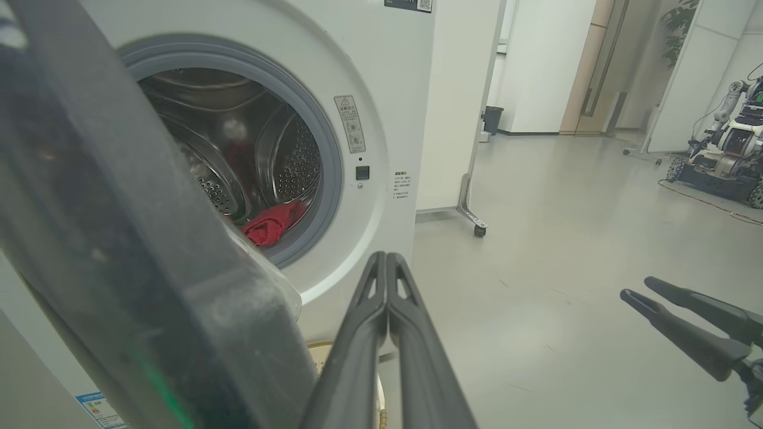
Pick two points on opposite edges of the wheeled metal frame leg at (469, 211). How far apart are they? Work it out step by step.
Actual size: about 23.0 cm
Endpoints: (460, 184), (478, 236)
Size in the image = sqrt((478 - 460)^2 + (236 - 184)^2) = 55 px
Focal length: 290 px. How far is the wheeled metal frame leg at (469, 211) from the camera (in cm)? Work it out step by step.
Distance = focal length * actual size / size in the image = 290 * 23.0 / 55 = 121.3 cm
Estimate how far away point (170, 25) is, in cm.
28.0
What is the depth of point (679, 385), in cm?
60.6
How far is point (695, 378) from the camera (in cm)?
62.0
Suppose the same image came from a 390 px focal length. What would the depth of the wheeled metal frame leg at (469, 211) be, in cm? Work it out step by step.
Distance = focal length * actual size / size in the image = 390 * 23.0 / 55 = 163.1 cm
